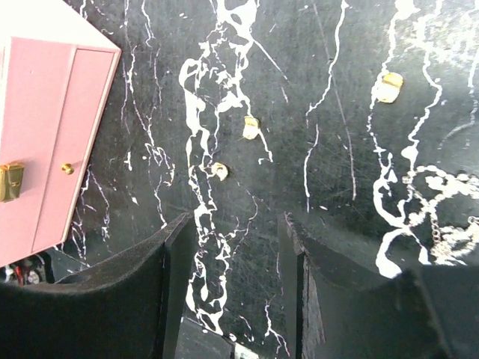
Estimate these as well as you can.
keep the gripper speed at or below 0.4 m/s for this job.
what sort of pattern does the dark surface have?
white marble-like veins

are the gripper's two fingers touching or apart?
apart, with a gap between them

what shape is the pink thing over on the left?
it's boxy, with straight edges and flat sides.

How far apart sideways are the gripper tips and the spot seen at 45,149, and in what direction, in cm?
Left by 15.2 cm.

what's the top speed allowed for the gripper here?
0.4 m/s

